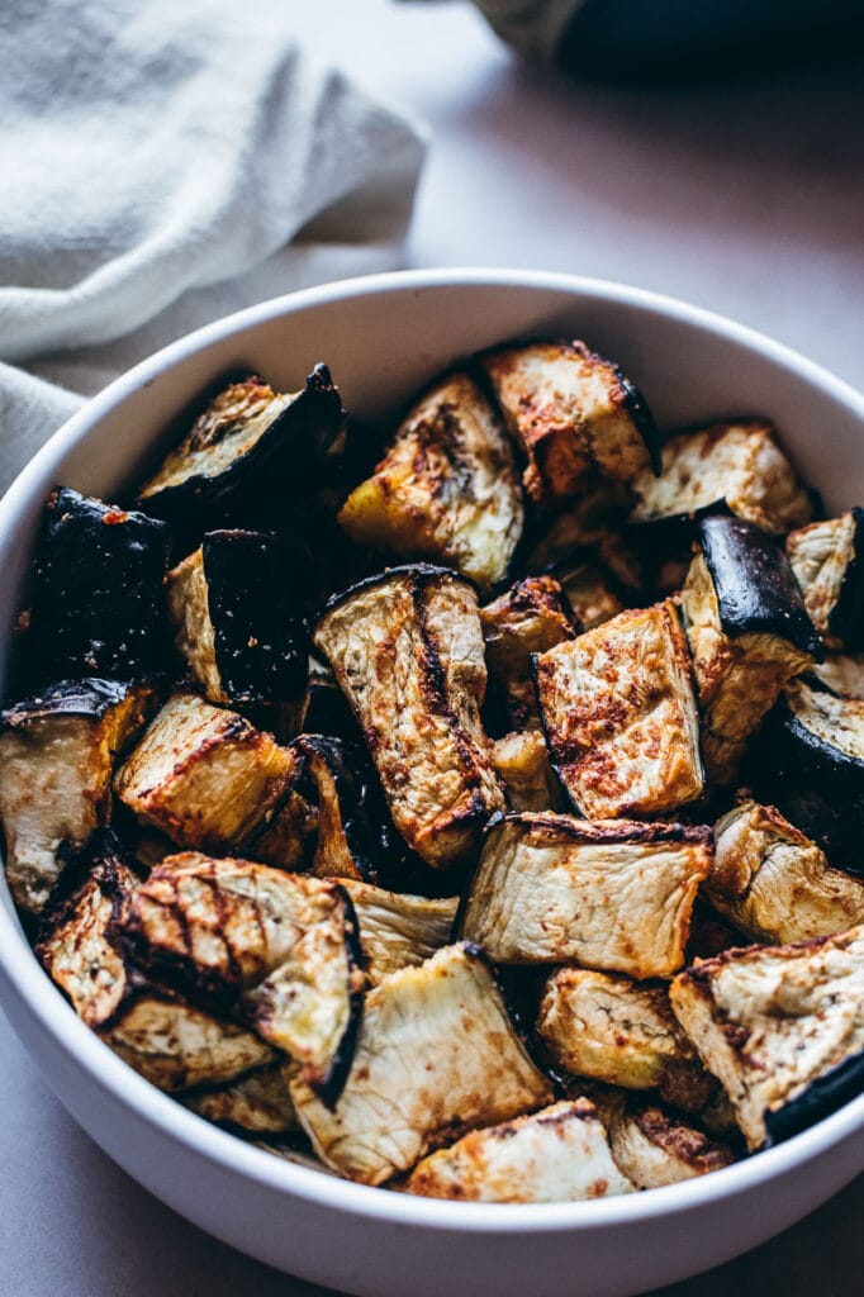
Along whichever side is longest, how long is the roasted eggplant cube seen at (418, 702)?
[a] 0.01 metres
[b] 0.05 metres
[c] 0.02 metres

[b] 0.05 metres

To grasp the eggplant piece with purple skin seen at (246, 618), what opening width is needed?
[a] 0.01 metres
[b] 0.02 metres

[b] 0.02 metres

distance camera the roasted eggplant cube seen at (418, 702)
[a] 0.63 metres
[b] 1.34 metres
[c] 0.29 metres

[c] 0.29 metres

